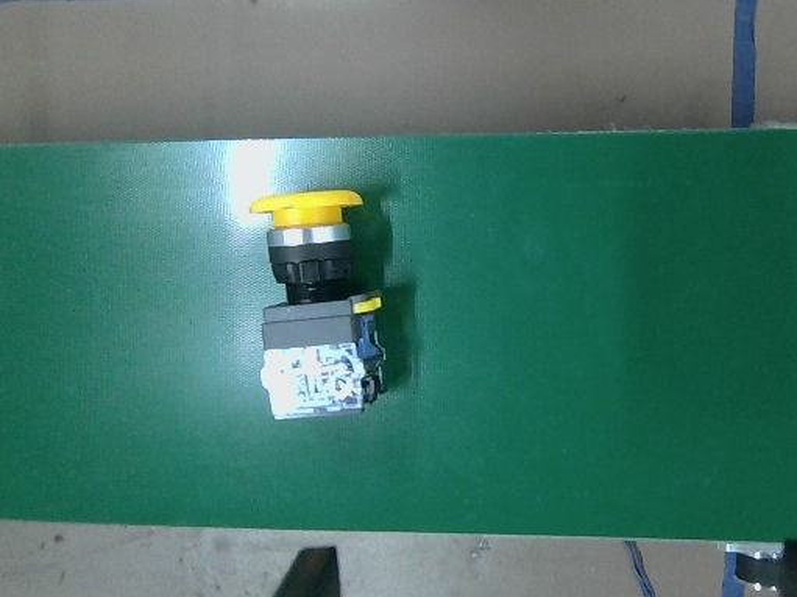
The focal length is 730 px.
left/right distance from the fingertips to the yellow cap located at 320,206 -> Roughly 7.6 centimeters to the left for the yellow cap located at 320,206.
I need the approach-axis distance from the fingertips to the yellow cap located at 320,206. -> About 10.6 centimeters.
In the wrist camera's image, what's the vertical gap between the yellow cap located at 320,206 and the gripper's pointing direction? -> 7.9 centimeters up in the tool frame.
